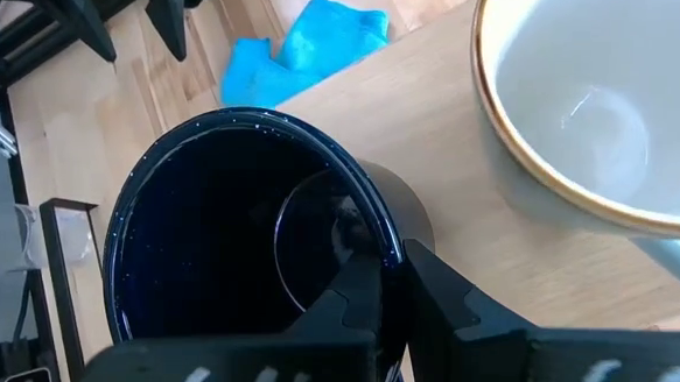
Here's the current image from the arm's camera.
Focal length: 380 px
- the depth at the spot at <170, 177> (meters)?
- 0.122 meters
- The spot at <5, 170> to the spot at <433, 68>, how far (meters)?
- 0.609 meters
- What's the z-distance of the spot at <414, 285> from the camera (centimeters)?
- 8.1 centimeters
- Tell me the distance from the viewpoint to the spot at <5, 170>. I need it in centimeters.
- 53.8 centimeters
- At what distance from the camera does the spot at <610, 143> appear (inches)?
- 7.2 inches
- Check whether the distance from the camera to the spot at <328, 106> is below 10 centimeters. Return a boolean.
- false
